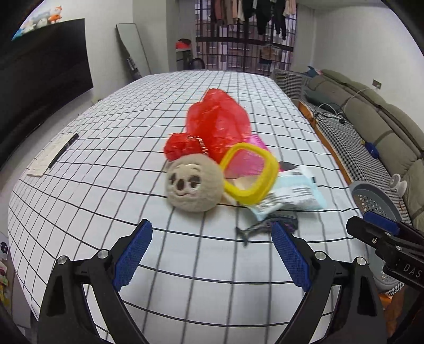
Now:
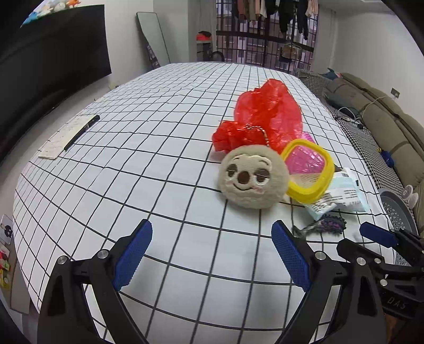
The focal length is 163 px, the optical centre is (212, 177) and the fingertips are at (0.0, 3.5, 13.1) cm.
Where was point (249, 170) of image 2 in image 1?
[185, 177]
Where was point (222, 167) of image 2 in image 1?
[167, 177]
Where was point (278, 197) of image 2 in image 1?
[211, 200]
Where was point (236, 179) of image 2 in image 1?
[175, 186]
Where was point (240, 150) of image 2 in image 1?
[180, 160]
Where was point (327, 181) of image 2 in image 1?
[268, 181]
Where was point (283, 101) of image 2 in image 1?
[224, 108]
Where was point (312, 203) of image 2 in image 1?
[256, 204]
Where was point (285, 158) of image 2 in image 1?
[228, 162]
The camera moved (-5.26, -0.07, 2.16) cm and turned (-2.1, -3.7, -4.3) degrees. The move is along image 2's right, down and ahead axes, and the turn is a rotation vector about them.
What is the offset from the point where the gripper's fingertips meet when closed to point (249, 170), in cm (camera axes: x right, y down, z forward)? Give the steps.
Match in image 1: (185, 177)
Lens distortion: small
Corrected for the turn = (185, 177) rotated by (2.1, 3.7, 4.3) degrees = (196, 169)
Shift in x = 196 − 249 = -53 px
Pixels from centre = 196 − 212 = -16 px
Depth = (focal length × move right − pixels from centre × move ahead) ÷ shift = (163 × (-5.26) − (-16) × 2.16) ÷ (-53) = (-857.38 − (-34.56)) ÷ (-53) = -822.82 ÷ (-53) = 15.5 cm
Right of the camera = (x − centre x) × depth ÷ focal length = (249 − 212) × 15.5 ÷ 163 = 3.5 cm
Down from the camera = (y − centre y) × depth ÷ focal length = (170 − 177) × 15.5 ÷ 163 = -0.7 cm
Offset = (right, down, depth) − fingertips = (3.5, -0.7, 15.5) − (0.0, 3.5, 13.1) = (3.5, -4.2, 2.4) cm
Between the fingers? no
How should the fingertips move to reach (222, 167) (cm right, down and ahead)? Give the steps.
Match in image 1: (167, 177)
Lens distortion: small
Corrected for the turn = (167, 177) rotated by (2.1, 3.7, 4.3) degrees = (178, 168)
Shift in x = 178 − 222 = -44 px
Pixels from centre = 178 − 212 = -34 px
Depth = (focal length × move right − pixels from centre × move ahead) ÷ shift = (163 × (-5.26) − (-34) × 2.16) ÷ (-44) = (-857.38 − (-73.44)) ÷ (-44) = -783.94 ÷ (-44) = 17.8 cm
Right of the camera = (x − centre x) × depth ÷ focal length = (222 − 212) × 17.8 ÷ 163 = 1.1 cm
Down from the camera = (y − centre y) × depth ÷ focal length = (167 − 177) × 17.8 ÷ 163 = -1.1 cm
Offset = (right, down, depth) − fingertips = (1.1, -1.1, 17.8) − (0.0, 3.5, 13.1) = (1.1, -4.6, 4.7) cm
Between the fingers? no
